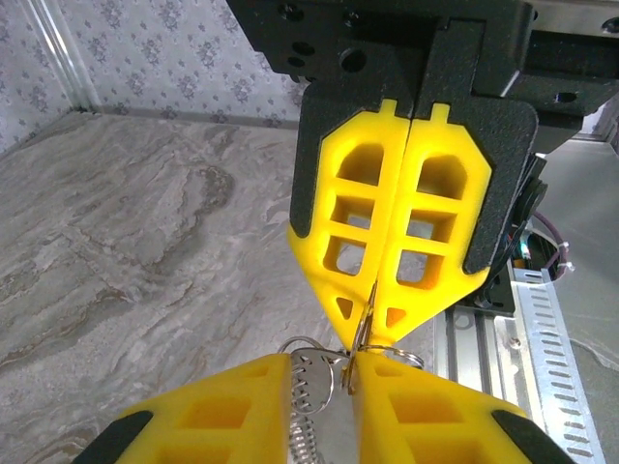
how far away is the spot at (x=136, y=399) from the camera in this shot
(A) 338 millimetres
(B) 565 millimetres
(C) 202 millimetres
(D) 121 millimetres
A
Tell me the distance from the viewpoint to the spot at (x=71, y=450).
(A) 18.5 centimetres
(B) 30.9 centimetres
B
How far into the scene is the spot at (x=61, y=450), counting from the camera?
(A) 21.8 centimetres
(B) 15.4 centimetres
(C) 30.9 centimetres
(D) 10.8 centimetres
C
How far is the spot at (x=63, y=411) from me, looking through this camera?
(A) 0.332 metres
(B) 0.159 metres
A
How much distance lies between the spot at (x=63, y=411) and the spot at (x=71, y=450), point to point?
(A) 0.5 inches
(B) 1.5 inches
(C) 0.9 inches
B
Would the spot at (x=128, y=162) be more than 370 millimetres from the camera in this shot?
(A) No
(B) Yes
B
